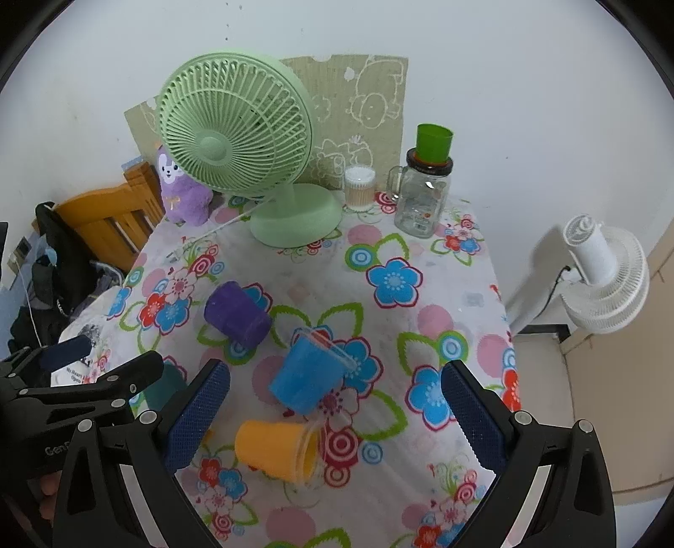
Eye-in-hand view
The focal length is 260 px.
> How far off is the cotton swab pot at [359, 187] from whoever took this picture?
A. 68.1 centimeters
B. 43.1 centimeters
B.
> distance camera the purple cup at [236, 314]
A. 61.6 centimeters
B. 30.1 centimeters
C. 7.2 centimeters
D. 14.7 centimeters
B.
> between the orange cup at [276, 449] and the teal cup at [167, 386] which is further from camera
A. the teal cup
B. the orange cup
A.
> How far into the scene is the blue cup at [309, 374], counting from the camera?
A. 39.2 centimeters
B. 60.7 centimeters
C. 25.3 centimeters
C.
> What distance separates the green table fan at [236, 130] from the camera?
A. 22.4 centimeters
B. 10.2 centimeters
A.
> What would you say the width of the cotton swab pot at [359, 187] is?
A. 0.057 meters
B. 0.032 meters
A.
